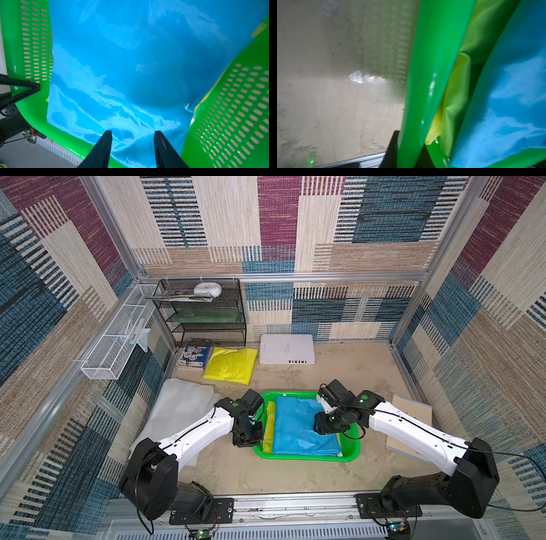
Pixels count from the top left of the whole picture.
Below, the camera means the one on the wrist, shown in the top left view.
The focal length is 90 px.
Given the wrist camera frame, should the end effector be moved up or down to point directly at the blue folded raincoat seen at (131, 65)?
It has to go up to point at the blue folded raincoat seen at (131, 65).
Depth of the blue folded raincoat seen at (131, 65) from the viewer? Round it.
Maybe 5 in.
